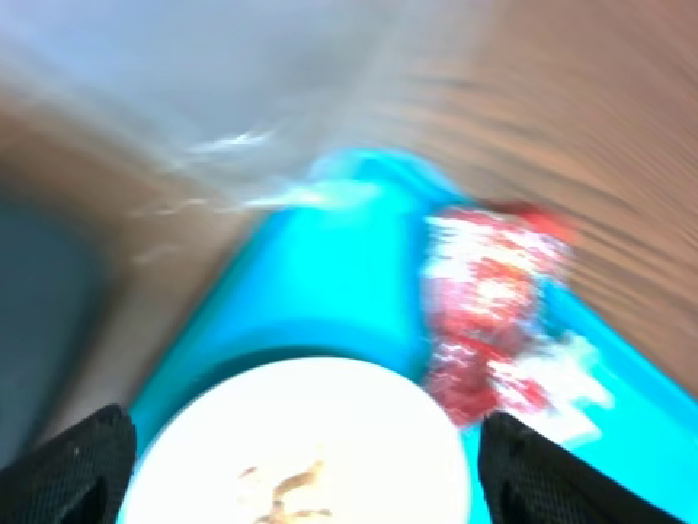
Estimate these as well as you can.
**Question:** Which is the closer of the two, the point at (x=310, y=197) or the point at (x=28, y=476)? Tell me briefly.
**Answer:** Closer: the point at (x=28, y=476)

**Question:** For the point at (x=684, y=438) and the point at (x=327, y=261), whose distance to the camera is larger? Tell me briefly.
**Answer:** The point at (x=684, y=438), by depth.

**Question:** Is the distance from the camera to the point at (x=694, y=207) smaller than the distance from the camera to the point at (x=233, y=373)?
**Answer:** No.

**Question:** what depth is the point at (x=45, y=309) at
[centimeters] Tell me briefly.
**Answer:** 22.2 cm, roughly.

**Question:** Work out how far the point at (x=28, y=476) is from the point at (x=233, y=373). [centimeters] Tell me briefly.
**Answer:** About 19.6 cm, straight-line.

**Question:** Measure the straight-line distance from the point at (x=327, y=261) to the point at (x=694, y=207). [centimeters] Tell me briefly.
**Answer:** Looks like 25.7 cm.

